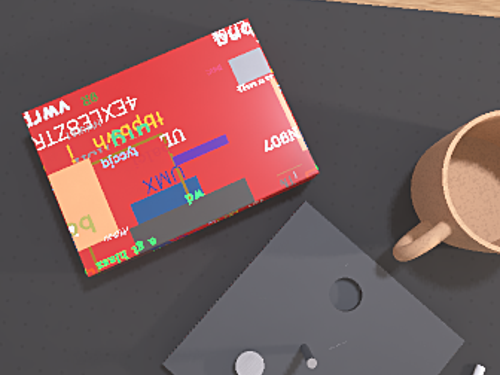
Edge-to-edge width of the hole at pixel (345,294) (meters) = 0.024 m
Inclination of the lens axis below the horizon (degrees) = 85 degrees
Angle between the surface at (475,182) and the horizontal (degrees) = 0 degrees
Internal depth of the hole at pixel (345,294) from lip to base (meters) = 0.007 m
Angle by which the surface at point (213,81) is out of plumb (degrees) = 90 degrees
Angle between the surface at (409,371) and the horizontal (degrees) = 0 degrees
